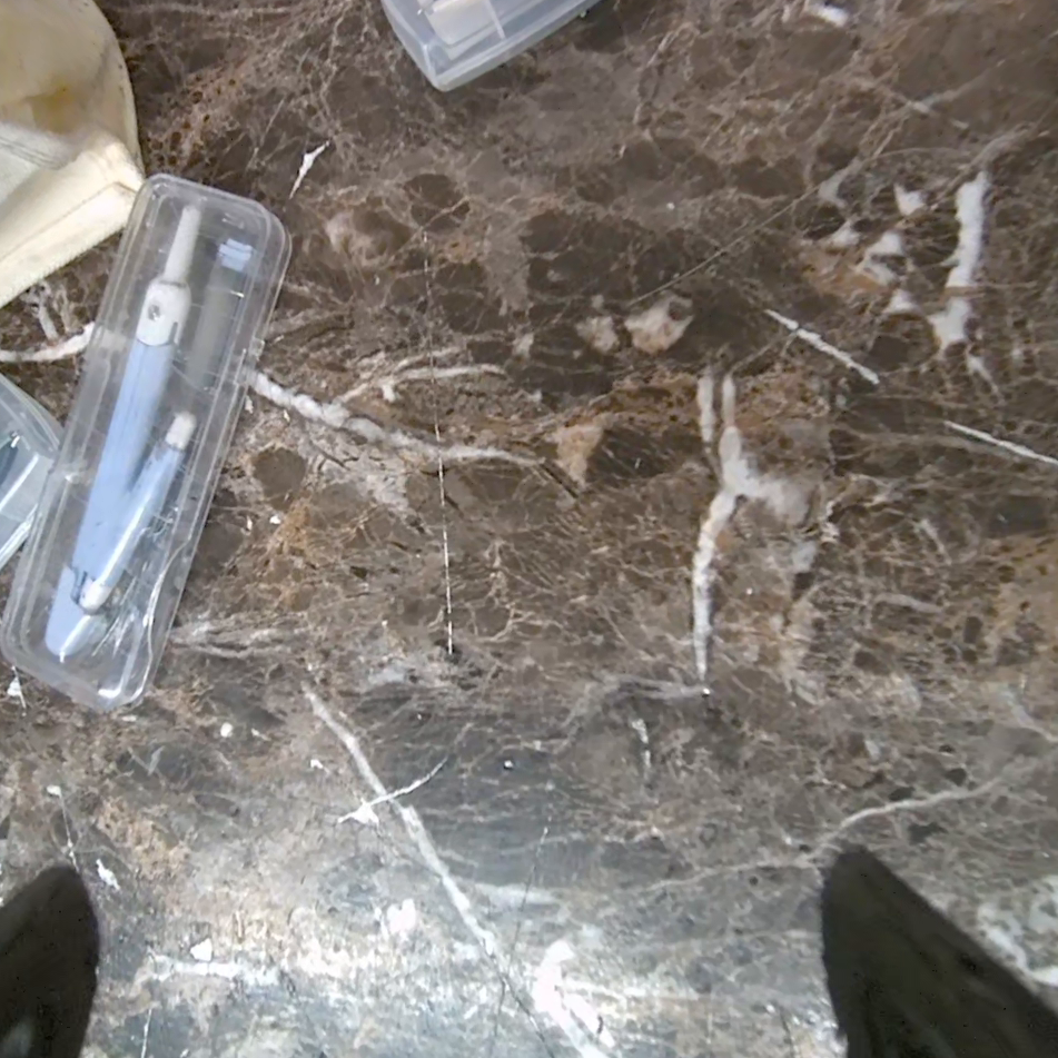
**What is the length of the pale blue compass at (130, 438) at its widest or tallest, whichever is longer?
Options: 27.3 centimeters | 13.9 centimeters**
13.9 centimeters

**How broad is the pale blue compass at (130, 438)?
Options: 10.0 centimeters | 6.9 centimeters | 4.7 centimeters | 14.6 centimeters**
4.7 centimeters

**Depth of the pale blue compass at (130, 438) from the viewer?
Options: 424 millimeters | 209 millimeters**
209 millimeters

